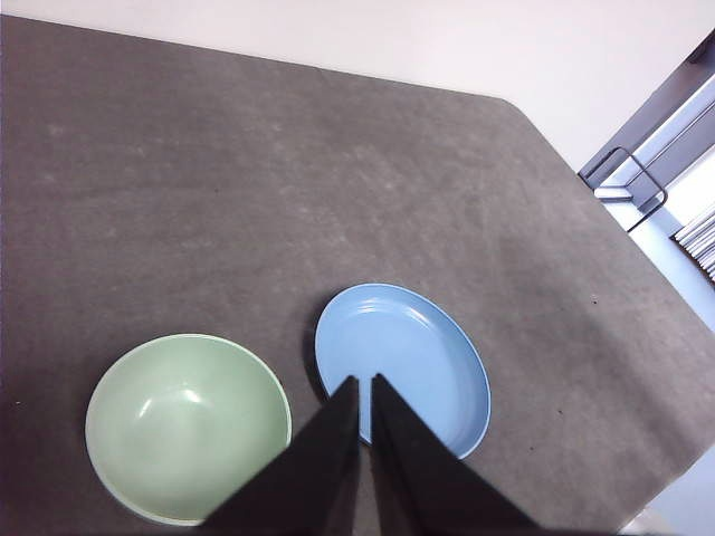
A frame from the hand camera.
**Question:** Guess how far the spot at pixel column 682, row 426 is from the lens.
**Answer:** I'd say 0.697 metres.

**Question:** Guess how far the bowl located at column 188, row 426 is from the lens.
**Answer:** I'd say 0.396 metres.

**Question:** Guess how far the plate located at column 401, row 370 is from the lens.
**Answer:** I'd say 0.528 metres.

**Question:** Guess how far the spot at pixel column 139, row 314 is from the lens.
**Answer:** I'd say 0.441 metres.

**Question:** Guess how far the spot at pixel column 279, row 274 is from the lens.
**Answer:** I'd say 0.541 metres.

